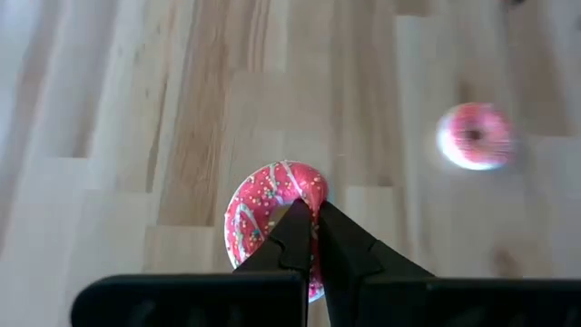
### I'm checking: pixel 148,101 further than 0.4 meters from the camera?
no

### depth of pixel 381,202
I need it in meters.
~0.20 meters

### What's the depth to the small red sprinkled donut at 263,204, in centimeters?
~11 centimeters

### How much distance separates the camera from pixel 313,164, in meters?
~0.21 meters

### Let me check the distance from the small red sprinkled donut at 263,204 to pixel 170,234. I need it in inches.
~4 inches

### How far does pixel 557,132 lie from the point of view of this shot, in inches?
~9 inches

